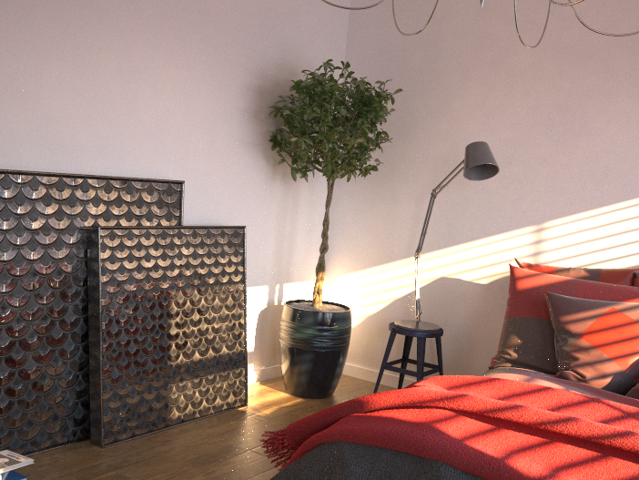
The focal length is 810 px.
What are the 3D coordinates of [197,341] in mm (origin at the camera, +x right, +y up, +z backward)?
(-638, -533, -4295)

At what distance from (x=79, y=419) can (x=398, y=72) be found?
288 centimetres

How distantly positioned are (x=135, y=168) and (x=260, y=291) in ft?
4.22

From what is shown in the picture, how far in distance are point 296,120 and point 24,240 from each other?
1630 mm

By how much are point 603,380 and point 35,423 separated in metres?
2.54

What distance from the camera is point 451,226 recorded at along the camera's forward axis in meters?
5.02

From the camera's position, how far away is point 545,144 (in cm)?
466

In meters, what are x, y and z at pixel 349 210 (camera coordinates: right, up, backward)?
(0.20, 0.20, -5.47)

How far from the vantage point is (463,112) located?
496 cm

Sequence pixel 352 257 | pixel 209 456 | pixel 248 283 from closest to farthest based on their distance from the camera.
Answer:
pixel 209 456 → pixel 248 283 → pixel 352 257

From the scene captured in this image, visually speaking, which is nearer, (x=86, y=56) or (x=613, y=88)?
(x=86, y=56)

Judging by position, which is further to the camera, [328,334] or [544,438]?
[328,334]

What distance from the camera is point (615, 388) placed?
11.7 ft

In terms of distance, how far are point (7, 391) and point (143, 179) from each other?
1.16 meters

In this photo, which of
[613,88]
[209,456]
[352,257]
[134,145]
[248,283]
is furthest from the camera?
[352,257]

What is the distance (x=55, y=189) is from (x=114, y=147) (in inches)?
17.5

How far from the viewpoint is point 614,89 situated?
4.42 metres

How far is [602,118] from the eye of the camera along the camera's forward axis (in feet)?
14.7

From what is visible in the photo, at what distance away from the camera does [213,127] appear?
4.53 metres

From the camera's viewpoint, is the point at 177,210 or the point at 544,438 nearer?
the point at 544,438

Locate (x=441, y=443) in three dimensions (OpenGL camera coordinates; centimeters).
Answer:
(40, -68, -265)

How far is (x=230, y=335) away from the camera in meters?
4.50

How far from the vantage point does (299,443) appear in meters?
3.22
